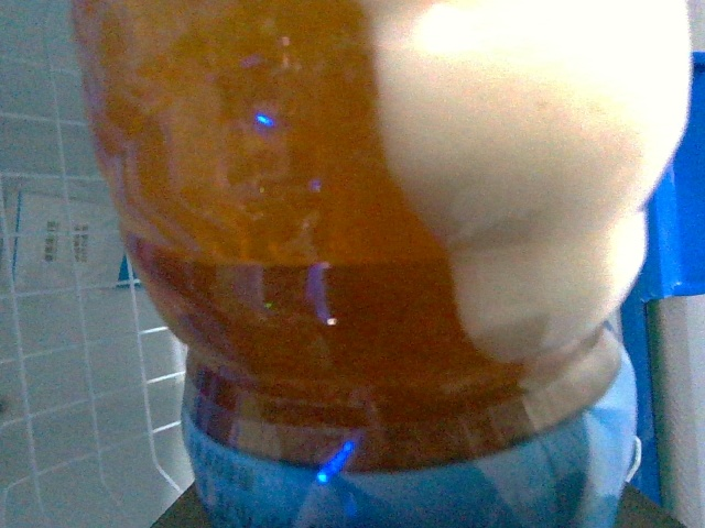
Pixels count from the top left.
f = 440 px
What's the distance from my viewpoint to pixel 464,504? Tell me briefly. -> 9.1 cm.
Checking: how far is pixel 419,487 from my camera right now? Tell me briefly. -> Roughly 9.5 cm.
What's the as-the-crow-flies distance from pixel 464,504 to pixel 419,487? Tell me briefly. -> That's roughly 1.0 cm.
